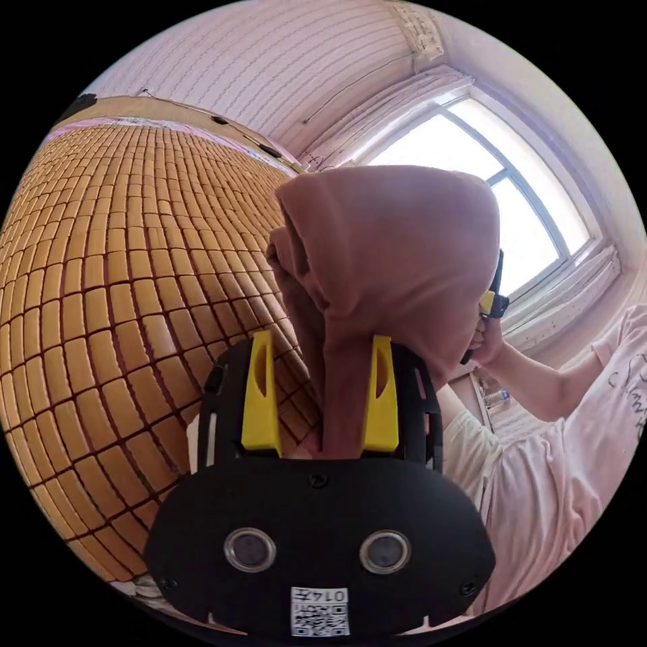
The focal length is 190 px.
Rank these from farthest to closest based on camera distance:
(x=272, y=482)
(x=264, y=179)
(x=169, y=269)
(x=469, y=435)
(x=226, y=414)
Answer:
(x=264, y=179), (x=469, y=435), (x=169, y=269), (x=226, y=414), (x=272, y=482)

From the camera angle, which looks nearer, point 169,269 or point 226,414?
point 226,414

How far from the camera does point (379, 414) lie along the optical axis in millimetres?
71

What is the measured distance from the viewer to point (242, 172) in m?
0.415

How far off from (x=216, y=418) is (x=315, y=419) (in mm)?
140

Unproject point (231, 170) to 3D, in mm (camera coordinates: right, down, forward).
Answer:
(-262, -437, 372)

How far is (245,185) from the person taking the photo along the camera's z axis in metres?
0.382

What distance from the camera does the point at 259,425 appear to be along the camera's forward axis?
65 millimetres

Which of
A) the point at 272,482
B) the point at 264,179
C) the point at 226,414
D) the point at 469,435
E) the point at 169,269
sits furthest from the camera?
the point at 264,179

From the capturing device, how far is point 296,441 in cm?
16.1

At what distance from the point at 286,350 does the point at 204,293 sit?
11.2cm

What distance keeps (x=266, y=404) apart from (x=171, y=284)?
173 mm

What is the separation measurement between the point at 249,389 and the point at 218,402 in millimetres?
15

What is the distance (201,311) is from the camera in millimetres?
168

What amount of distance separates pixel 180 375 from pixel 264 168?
0.834m

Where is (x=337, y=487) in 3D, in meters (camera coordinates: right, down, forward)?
(0.003, 0.045, 0.043)

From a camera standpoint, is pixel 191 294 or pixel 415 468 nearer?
pixel 415 468

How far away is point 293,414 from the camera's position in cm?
17.6

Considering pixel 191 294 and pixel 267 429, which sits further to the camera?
pixel 191 294

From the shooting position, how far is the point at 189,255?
184 mm

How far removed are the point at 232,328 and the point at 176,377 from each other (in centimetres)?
7.8

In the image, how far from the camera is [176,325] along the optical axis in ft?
0.461

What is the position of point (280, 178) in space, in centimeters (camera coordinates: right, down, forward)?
(-19.5, -64.3, 64.2)
